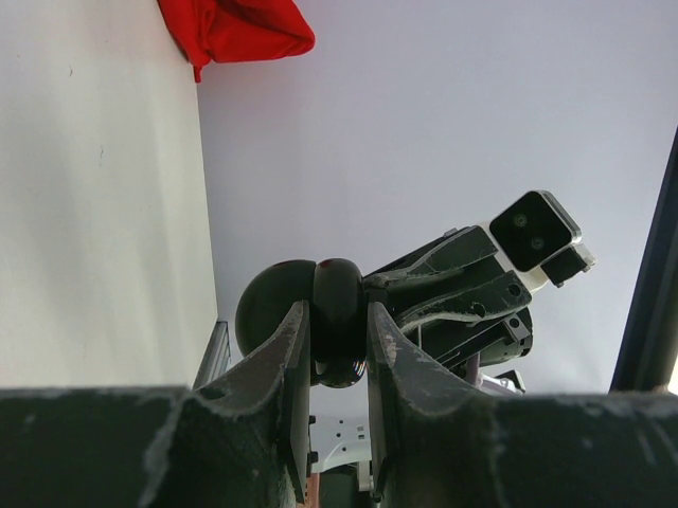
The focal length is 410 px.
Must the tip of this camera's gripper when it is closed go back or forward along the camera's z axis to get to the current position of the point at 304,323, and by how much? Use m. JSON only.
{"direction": "back", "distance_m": 0.029}

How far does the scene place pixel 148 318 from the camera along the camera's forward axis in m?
0.385

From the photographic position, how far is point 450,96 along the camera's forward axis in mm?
735

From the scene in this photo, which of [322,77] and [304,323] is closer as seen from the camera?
[304,323]

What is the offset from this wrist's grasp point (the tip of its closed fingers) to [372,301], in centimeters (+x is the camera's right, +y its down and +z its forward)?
(1.2, -0.1, 0.4)

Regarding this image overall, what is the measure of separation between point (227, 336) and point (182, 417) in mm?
806

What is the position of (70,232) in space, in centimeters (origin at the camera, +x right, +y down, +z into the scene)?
(-17.0, -1.3, 25.2)

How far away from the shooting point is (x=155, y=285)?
40.6 centimetres

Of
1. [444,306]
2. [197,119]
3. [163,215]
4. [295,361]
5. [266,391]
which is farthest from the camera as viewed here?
[197,119]

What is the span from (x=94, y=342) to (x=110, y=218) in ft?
0.306

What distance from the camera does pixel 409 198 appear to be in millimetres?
783

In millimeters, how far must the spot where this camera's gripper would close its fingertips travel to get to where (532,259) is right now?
169

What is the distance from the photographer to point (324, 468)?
0.508 metres

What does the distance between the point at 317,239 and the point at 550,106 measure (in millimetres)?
504

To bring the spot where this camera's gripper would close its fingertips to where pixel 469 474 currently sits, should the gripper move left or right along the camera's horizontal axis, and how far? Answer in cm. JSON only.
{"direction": "right", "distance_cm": 1.6}

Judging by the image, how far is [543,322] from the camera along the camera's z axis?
91.5cm

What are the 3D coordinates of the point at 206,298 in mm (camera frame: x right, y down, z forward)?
(-217, 71, 642)

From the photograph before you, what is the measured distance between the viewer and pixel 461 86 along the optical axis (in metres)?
0.733

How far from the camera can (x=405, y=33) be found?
69.3 cm

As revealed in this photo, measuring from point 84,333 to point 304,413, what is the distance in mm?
212

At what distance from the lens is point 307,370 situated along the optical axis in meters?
0.128

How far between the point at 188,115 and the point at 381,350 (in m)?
0.557

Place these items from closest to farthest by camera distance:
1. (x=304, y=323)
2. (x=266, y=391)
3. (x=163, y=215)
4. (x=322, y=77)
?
(x=266, y=391) → (x=304, y=323) → (x=163, y=215) → (x=322, y=77)

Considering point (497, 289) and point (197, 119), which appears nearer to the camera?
point (497, 289)

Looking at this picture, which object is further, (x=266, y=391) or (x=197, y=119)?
(x=197, y=119)

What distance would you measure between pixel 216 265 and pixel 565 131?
70.9 cm

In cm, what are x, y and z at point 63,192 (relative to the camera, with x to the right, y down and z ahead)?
(-16.9, -3.6, 24.4)
